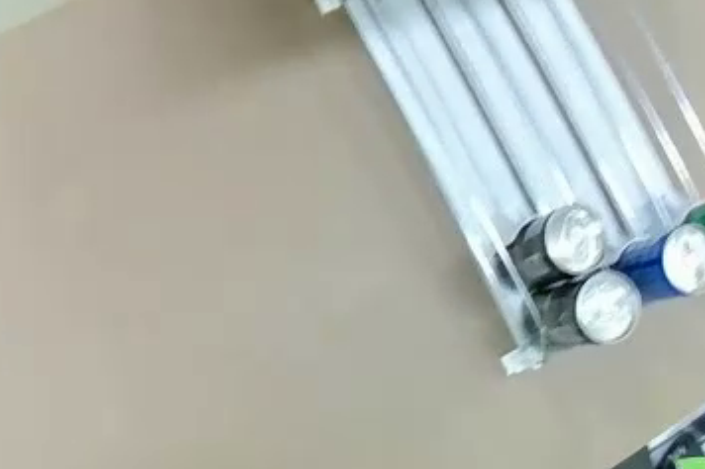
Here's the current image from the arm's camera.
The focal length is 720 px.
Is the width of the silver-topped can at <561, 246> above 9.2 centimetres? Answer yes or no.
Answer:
no
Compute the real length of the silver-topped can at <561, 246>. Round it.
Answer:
7 centimetres
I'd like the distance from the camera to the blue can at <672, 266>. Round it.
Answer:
51 centimetres
